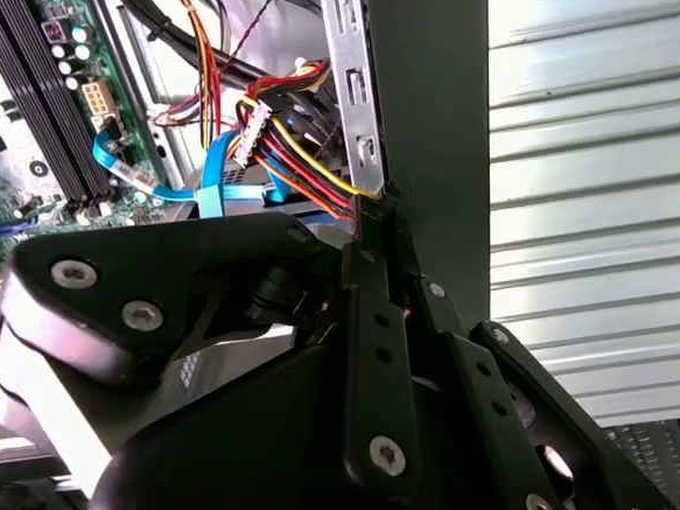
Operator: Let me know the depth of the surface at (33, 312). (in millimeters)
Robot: 68 mm
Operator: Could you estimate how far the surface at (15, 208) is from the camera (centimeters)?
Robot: 33.8 cm
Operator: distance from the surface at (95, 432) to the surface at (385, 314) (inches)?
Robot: 2.2 in
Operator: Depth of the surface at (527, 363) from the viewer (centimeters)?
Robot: 11.3 cm
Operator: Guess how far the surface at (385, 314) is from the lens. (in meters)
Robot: 0.097 m
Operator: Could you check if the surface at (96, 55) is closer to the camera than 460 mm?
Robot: yes
